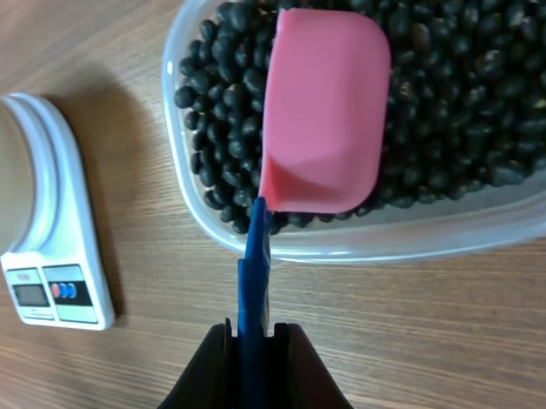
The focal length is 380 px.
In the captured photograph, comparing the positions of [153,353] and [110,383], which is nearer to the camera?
[153,353]

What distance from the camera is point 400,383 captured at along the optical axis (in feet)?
0.683

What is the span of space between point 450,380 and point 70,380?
0.372 meters

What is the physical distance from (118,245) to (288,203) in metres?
0.232

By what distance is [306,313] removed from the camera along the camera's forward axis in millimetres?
232

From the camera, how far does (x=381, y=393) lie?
214 millimetres

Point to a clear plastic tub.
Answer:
(392,233)

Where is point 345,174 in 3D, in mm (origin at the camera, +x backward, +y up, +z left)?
(-131, 10, -24)

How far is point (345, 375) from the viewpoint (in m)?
0.224

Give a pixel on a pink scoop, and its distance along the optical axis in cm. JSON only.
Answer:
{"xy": [327, 111], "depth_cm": 12.8}

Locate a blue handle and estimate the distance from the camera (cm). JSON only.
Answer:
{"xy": [257, 269], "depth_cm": 9.0}

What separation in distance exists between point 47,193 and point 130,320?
12.6 cm

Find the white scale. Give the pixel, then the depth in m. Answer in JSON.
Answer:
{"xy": [64, 257], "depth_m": 0.320}

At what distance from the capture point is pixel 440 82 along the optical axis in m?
0.149

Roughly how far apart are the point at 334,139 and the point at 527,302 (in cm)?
12.2

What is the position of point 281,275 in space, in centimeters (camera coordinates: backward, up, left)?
(-23.8, -4.4, -0.5)

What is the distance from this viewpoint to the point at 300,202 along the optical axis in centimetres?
13.2

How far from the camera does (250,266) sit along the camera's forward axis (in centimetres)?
9.0

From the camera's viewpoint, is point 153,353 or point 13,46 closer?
point 153,353

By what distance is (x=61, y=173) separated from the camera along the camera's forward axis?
30.5 centimetres
